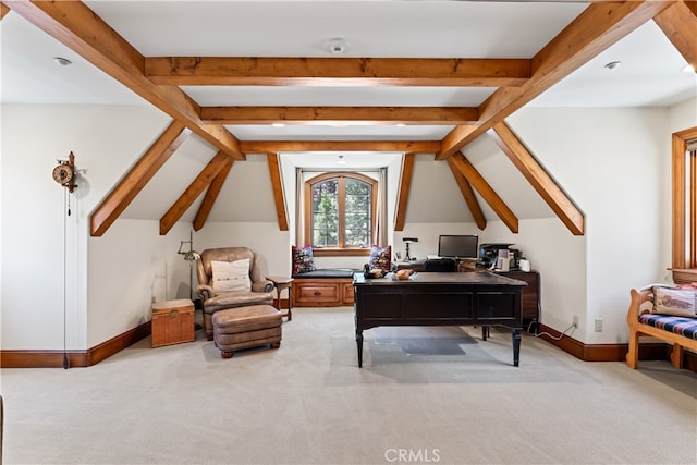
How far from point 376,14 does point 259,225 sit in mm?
4499

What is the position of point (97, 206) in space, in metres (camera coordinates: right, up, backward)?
(-2.48, 0.26, -3.58)

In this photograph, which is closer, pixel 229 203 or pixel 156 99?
pixel 156 99

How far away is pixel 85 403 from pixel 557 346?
459cm

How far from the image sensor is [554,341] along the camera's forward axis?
418cm

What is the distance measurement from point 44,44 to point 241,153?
2.69 meters

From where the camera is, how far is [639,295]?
11.0 feet

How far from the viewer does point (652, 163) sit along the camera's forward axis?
3.67 m

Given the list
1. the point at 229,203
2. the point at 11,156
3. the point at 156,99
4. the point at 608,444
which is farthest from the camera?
the point at 229,203

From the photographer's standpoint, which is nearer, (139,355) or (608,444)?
(608,444)

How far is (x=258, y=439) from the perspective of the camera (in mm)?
2314

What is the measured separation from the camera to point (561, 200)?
3689 millimetres

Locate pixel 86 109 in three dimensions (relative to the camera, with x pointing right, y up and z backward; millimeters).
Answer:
(-2573, 1209, -3557)

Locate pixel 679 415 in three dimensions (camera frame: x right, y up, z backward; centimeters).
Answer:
(235, -130, -258)

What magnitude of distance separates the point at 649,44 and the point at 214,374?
13.8ft

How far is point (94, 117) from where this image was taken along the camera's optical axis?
11.7 feet

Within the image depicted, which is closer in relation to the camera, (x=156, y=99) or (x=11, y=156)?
(x=156, y=99)

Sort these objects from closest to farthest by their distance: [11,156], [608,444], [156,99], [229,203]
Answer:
1. [608,444]
2. [156,99]
3. [11,156]
4. [229,203]

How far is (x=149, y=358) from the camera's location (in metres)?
3.78

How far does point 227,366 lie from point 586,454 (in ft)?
9.70

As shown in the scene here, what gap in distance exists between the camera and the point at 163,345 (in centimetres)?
418

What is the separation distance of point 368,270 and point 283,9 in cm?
258

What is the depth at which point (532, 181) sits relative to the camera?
376 centimetres
